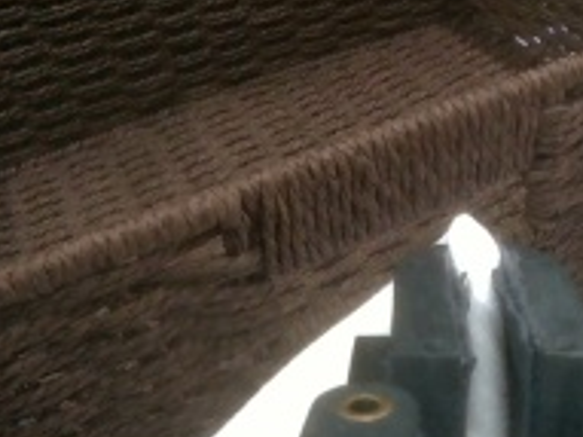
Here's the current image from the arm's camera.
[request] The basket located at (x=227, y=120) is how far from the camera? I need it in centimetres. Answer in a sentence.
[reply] The basket located at (x=227, y=120) sits 39.9 centimetres from the camera.
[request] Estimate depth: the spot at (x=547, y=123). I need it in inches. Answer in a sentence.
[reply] Measured from the camera, the spot at (x=547, y=123) is 6.7 inches away.
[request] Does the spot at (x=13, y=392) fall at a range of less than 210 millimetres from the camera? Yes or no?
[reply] Yes.
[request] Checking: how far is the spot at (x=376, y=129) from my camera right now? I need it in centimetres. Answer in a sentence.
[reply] The camera is separated from the spot at (x=376, y=129) by 16.0 centimetres.
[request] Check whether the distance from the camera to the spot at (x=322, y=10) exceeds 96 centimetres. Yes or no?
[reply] No.
